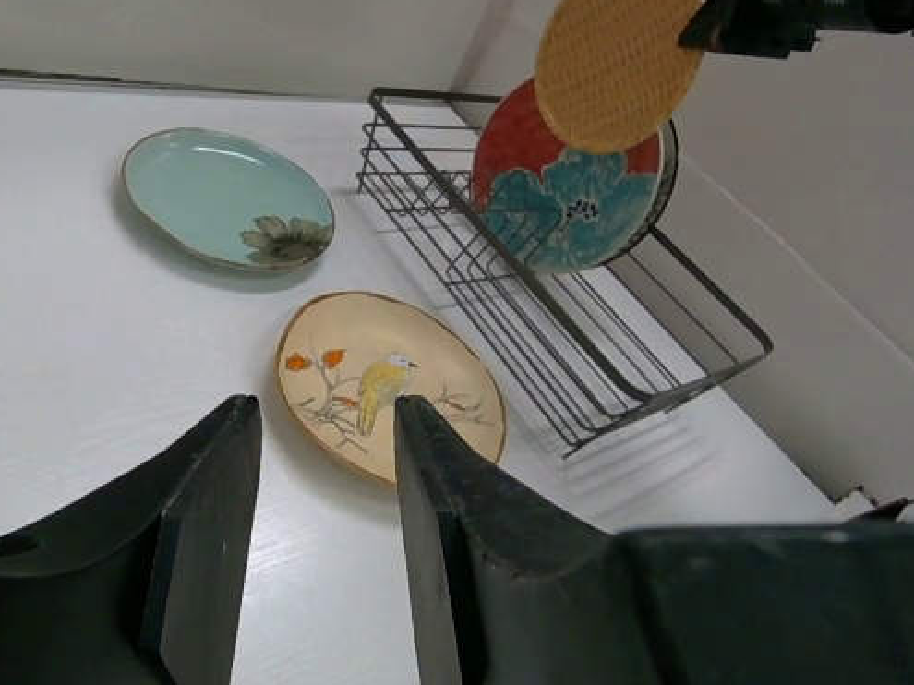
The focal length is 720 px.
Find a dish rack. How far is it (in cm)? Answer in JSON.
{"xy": [649, 359], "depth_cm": 79.4}
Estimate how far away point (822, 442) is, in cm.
78.7
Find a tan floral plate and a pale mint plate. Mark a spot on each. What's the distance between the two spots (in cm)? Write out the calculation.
Tan floral plate: pixel (357, 349), depth ≈ 59.9 cm
Pale mint plate: pixel (233, 202), depth ≈ 67.4 cm
Offset across the image ≈ 17.7 cm
Depth offset = 67.4 - 59.9 = 7.5 cm
Distance = √(offset across the image² + depth offset²) = √(17.7² + 7.5²) = 19.2 cm
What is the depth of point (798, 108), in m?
0.758
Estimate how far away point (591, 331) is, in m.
0.787
